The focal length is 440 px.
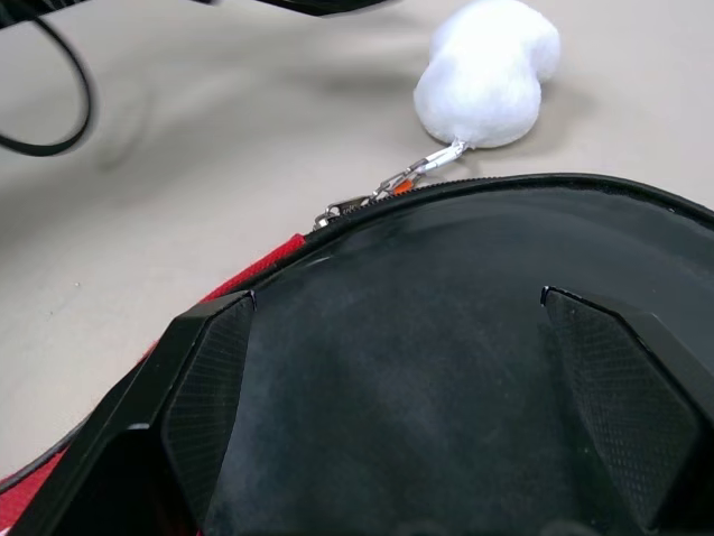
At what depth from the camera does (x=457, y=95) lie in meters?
0.182

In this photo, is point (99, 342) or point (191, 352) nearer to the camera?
point (191, 352)

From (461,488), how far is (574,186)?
107 millimetres

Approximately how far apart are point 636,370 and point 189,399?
0.227 ft

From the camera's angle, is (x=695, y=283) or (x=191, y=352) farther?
(x=695, y=283)

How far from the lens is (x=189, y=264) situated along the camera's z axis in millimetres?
183

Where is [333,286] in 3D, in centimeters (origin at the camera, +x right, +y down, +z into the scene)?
(-0.7, 0.5, 13.1)

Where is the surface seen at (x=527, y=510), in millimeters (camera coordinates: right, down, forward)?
(34, 49, 88)

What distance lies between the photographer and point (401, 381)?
4.41 inches

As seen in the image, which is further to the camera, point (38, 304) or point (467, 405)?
point (38, 304)

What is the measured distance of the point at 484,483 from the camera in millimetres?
94

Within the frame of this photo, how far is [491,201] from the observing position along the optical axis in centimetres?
14.6

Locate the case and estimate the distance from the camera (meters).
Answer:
(447, 425), 0.104 meters

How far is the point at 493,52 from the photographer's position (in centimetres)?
17.7

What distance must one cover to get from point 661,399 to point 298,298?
0.090 meters

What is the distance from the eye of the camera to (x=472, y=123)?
18.5 centimetres

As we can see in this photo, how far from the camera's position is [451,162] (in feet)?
0.640

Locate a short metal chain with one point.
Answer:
(393,182)

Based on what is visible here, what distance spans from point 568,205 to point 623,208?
0.71 inches
